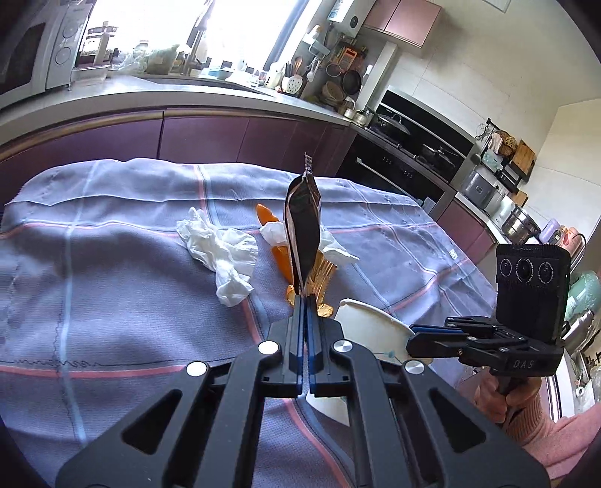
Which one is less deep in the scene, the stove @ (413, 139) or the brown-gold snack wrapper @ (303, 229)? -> I'd say the brown-gold snack wrapper.
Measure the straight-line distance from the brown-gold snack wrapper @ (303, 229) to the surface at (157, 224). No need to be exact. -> Approximately 7 inches.
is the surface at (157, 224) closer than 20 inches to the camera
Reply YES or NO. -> YES
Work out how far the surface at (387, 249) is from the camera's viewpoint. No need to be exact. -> It's 15 inches away.
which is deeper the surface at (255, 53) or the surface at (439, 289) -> That's the surface at (255, 53).
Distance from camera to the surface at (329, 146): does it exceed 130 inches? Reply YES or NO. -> NO
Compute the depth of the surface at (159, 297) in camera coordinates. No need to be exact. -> The camera is 6 inches from the surface at (159, 297).
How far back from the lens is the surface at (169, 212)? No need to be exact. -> Close to 9 inches.
